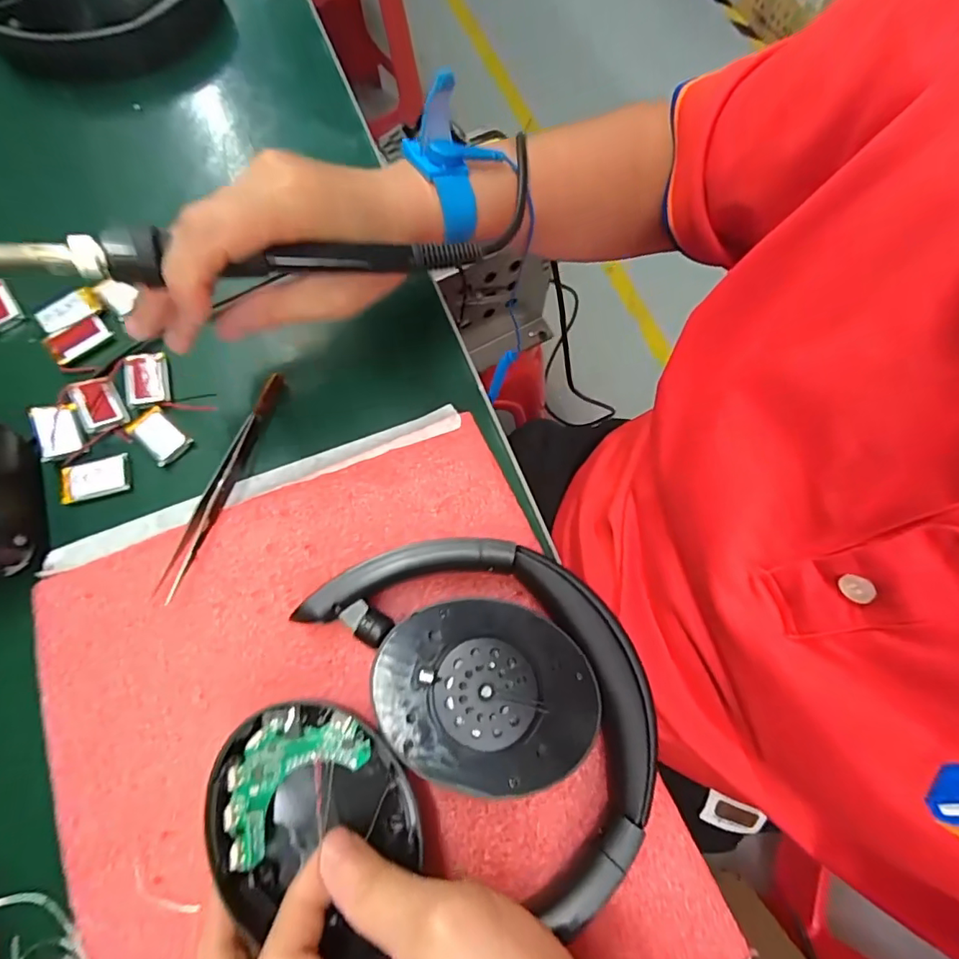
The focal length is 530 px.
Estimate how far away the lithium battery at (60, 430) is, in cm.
27.5
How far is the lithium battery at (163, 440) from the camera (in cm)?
27.8
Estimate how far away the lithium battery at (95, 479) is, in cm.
27.0
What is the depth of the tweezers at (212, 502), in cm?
26.4
